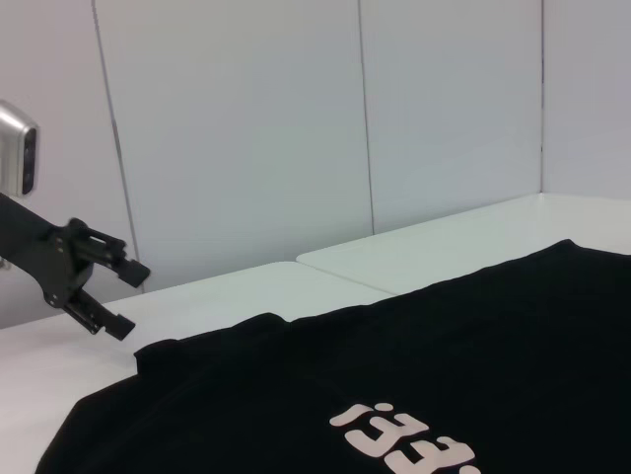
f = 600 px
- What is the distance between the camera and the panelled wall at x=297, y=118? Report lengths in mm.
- 916mm
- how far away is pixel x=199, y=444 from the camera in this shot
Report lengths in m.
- 0.416m
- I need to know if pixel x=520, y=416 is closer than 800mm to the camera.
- yes
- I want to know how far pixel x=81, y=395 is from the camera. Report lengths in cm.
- 51.2cm
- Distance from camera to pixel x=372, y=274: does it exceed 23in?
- yes
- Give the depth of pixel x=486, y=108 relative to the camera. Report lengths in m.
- 1.074m
